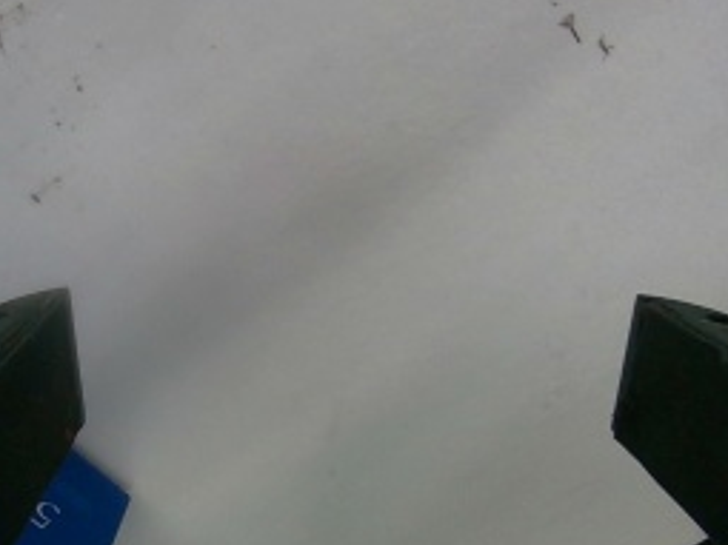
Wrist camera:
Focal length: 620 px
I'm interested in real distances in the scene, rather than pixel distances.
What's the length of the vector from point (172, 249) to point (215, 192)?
~0.020 metres.
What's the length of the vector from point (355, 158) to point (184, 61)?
~0.050 metres.
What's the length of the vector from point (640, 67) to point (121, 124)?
~0.132 metres.
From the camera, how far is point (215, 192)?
~0.160 metres.
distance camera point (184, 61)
~0.150 metres.
